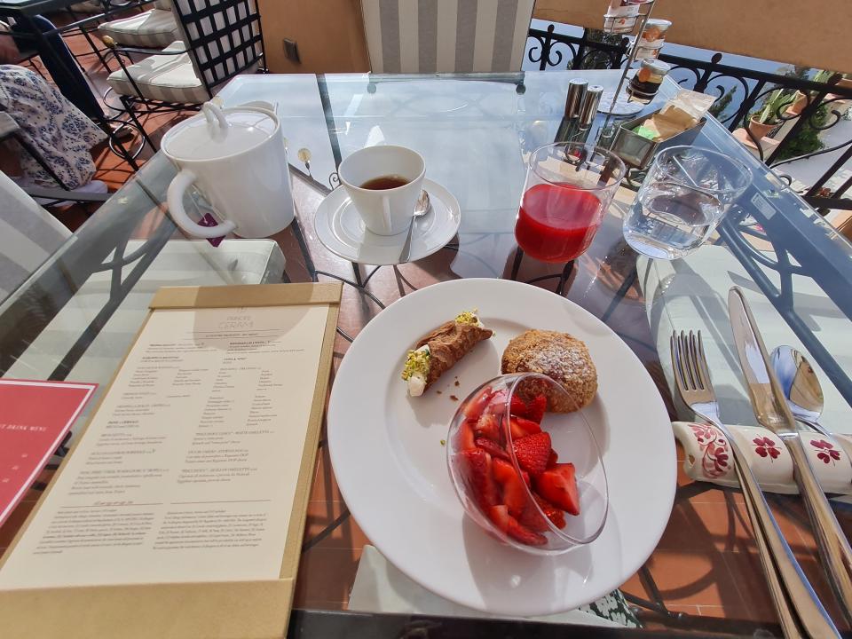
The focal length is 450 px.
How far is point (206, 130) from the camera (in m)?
0.392
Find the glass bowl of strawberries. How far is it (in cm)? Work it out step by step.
Position in the image: (526, 467)
Opposite edges: (478, 389), (576, 545)
Span in the image = sqrt((576 - 478)**2 + (545 - 389)**2) = 184 px
True span ~ 11.4 cm
Depth = focal length * true span / span in the image = 450 * 11.4 / 184 = 27.9 cm
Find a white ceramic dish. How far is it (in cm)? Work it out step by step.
Position in the image: (418, 469)
Opposite edges: (338, 370), (658, 540)
Span in the image = sqrt((658 - 338)**2 + (540 - 370)**2) = 362 px
True span ~ 24.5 cm
Depth = focal length * true span / span in the image = 450 * 24.5 / 362 = 30.5 cm
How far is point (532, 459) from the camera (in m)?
0.280
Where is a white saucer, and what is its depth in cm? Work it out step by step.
Position in the image: (386, 248)
Opposite edges: (317, 233), (461, 221)
Span in the image = sqrt((461 - 317)**2 + (233 - 221)**2) = 144 px
True span ~ 13.8 cm
Depth = focal length * true span / span in the image = 450 * 13.8 / 144 = 43.1 cm
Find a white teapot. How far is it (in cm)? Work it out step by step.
Position in the image: (231, 171)
Opposite edges: (202, 106), (268, 235)
Span in the image = sqrt((268 - 202)**2 + (235 - 106)**2) = 145 px
True span ~ 12.6 cm
Depth = focal length * true span / span in the image = 450 * 12.6 / 145 = 39.1 cm
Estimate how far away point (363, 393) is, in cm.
33.2
